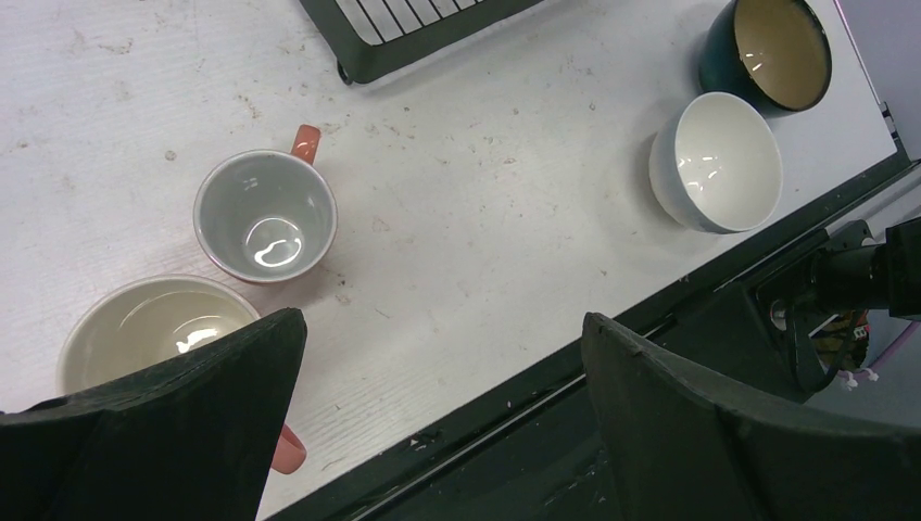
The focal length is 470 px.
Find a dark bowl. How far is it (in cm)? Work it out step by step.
Location: (766, 59)
Edges: (701, 57), (830, 57)
Span in the image = 830 - 701 = 129 px
Physical span ≈ 12.4 cm
Depth = focal length * physical span / span in the image = 470 * 12.4 / 129 = 45.2 cm
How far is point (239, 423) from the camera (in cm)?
10.6
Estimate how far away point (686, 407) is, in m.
0.079
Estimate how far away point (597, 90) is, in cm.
42.7
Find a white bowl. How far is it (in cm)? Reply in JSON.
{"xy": [715, 157], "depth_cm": 42.4}
